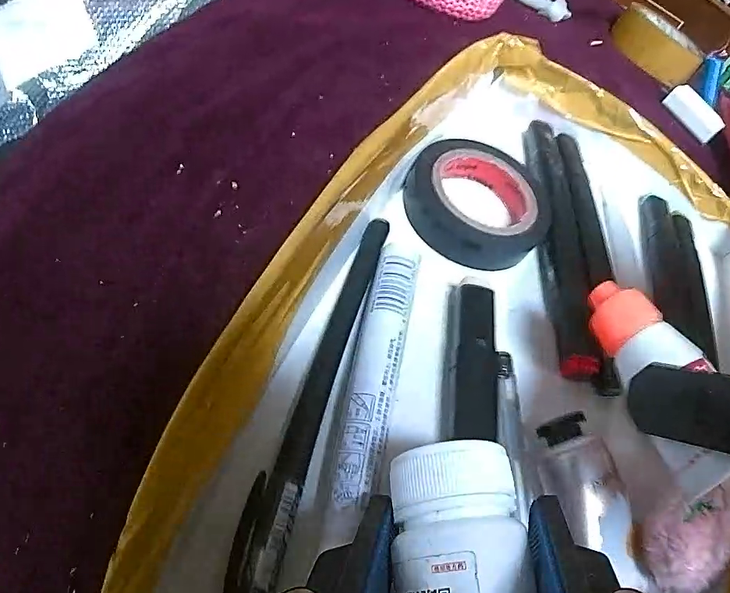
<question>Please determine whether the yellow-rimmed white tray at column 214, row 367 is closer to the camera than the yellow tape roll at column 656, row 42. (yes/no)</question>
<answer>yes</answer>
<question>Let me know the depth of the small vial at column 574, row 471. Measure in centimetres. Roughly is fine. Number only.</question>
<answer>13</answer>
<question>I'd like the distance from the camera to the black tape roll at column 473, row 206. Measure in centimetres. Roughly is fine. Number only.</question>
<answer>20</answer>
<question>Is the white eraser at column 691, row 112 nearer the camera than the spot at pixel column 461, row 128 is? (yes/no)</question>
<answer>no</answer>
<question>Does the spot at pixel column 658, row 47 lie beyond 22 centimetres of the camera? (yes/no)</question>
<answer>yes</answer>
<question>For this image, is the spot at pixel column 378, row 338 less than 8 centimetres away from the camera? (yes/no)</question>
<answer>no</answer>
